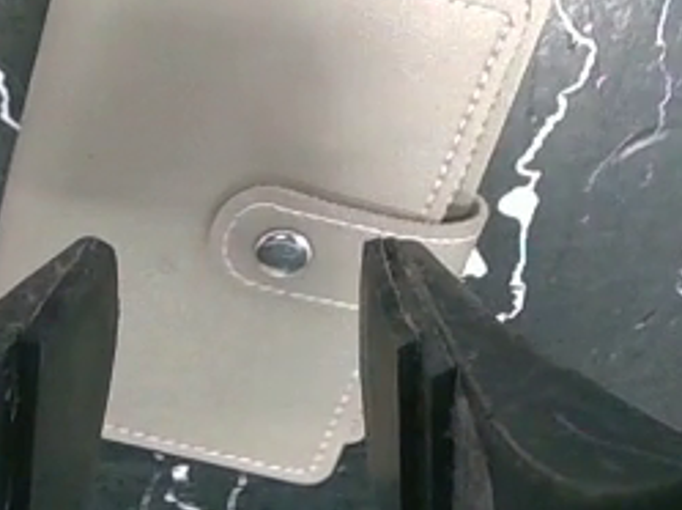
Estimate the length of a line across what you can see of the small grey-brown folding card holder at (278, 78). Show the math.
Real size ≈ 8.4 cm
Opposite edges: (24, 115), (473, 248)
Apparent size = sqrt((473 - 24)^2 + (248 - 115)^2) = 468 px
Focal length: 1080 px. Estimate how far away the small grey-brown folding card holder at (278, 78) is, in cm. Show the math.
Distance = focal length * real size / apparent size = 1080 * 8.4 / 468 = 19.4 cm
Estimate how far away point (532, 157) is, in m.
0.20
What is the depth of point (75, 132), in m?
0.18
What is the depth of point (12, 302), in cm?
11.4
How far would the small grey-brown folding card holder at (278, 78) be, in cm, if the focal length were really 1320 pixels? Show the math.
Distance = focal length * real size / apparent size = 1320 * 8.4 / 468 = 23.7 cm
